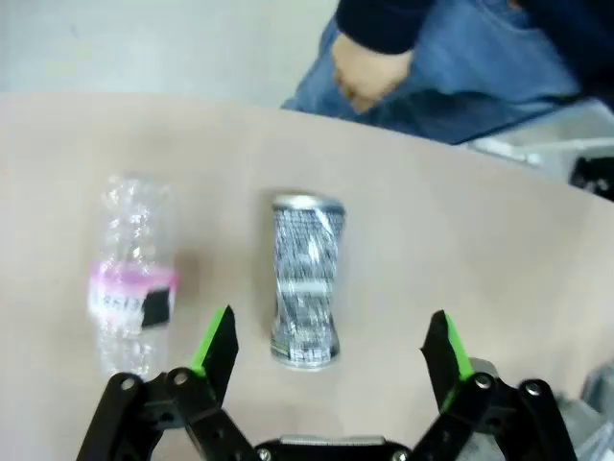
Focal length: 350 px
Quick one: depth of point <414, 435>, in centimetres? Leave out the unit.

31.4

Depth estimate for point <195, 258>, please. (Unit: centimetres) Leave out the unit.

24.6

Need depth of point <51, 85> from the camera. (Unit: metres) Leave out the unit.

0.850

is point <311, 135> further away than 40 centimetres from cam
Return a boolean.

false

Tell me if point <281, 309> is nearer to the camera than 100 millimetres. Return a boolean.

false

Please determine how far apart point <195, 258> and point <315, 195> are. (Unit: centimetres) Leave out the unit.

10.3

